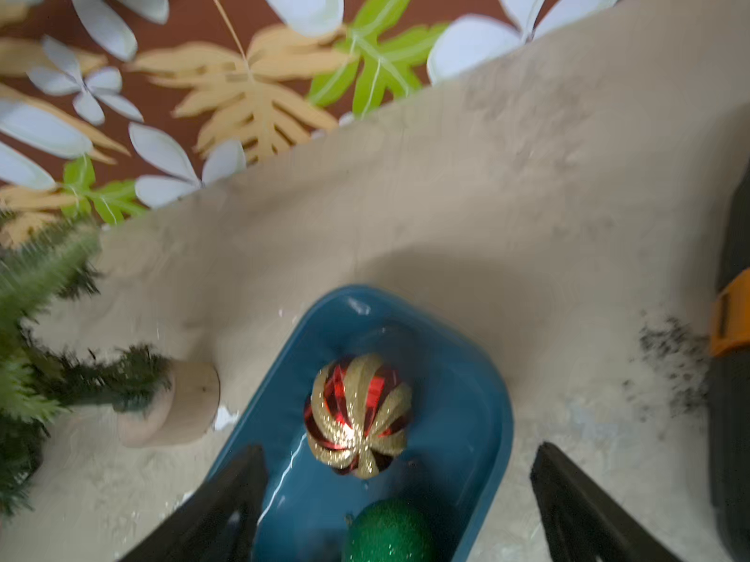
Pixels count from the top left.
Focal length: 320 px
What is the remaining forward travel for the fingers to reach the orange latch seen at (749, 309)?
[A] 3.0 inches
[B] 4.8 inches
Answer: A
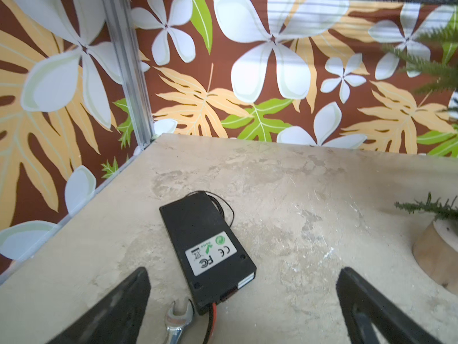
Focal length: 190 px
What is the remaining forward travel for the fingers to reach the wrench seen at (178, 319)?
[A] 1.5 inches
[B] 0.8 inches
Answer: A
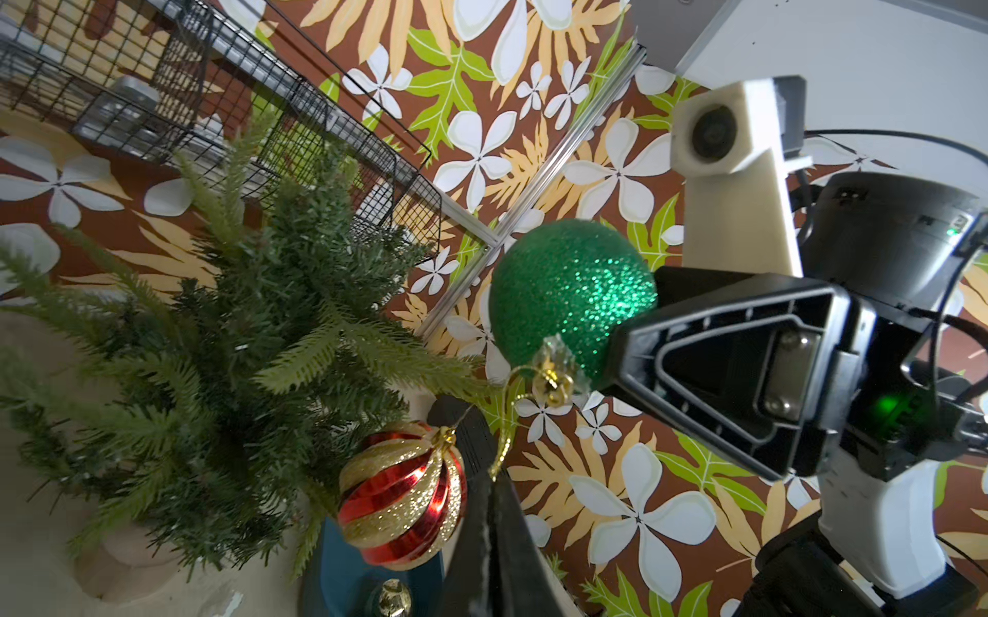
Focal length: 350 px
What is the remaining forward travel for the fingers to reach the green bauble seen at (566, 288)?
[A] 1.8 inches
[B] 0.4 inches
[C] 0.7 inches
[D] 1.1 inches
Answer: D
